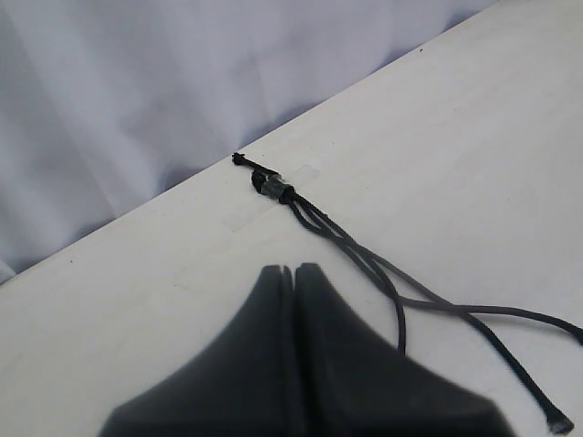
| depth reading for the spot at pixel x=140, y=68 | 51.2 centimetres |
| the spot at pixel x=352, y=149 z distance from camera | 62.0 centimetres |
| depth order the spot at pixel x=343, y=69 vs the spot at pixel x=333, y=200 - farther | The spot at pixel x=343, y=69 |
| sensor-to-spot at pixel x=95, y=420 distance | 40.9 centimetres |
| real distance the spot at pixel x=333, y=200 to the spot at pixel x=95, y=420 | 33.4 centimetres |
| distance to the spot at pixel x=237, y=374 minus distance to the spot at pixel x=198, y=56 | -48.1 centimetres |
